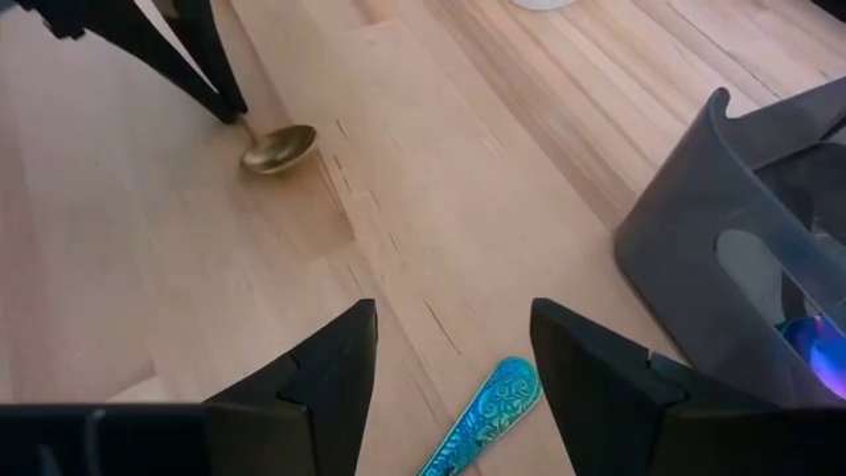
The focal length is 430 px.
Q: If the end effector travels 9 in straight along where it's pointed, does it stop short of the gold spoon located at (278, 151)? Reply YES or NO.
A: NO.
Q: Looking at the image, how far left or right of the fingertips is the gold spoon located at (278, 151)? Report lengths in inches.
A: 3.2 to the left
Q: Using the camera on my hand, how far up or down is the gold spoon located at (278, 151) from where I point? Report lengths in inches.
A: 0.9 up
